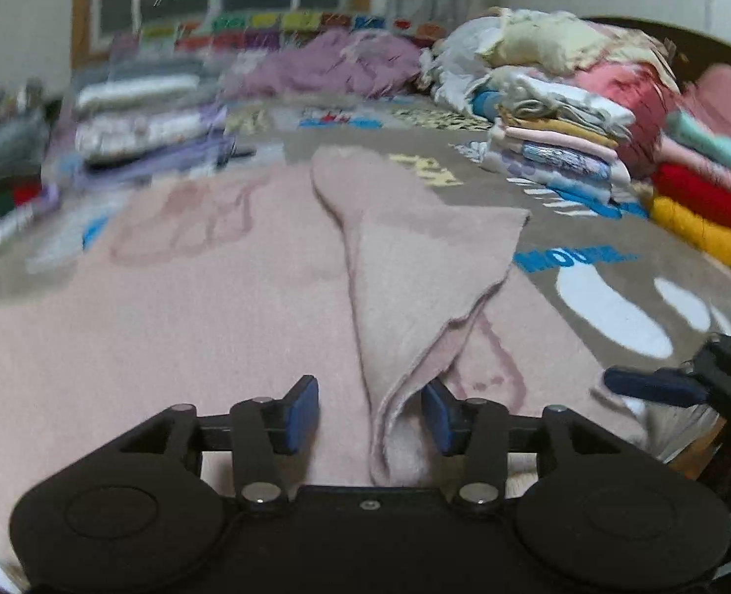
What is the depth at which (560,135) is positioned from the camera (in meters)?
0.425

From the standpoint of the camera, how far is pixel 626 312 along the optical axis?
24.7 cm

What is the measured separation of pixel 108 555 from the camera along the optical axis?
0.035 meters

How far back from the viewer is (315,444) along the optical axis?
5.95 inches

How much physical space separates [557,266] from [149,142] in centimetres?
54.7

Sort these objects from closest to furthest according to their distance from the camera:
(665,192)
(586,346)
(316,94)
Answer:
(586,346) → (665,192) → (316,94)

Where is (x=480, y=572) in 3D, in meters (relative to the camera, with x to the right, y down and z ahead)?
(0.016, 0.040, 0.040)

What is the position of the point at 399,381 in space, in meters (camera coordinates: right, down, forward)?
(0.014, 0.036, 0.153)

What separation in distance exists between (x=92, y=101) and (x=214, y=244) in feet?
1.185

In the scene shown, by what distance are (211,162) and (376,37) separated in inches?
50.88

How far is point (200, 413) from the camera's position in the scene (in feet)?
0.511

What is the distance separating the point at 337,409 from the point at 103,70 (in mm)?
574

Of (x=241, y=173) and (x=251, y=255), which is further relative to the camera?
(x=241, y=173)

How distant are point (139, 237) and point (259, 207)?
0.375ft

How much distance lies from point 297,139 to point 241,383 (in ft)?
1.794

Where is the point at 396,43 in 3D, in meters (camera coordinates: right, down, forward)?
(0.130, -1.106, 1.328)

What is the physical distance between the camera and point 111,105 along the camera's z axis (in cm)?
37.9

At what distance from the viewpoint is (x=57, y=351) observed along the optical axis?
0.569 ft

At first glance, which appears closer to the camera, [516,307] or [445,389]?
[445,389]

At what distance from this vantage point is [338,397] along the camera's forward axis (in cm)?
17.1

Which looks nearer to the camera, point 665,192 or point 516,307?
point 516,307

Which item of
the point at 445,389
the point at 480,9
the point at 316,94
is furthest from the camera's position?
the point at 480,9

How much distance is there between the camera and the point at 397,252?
0.223 m
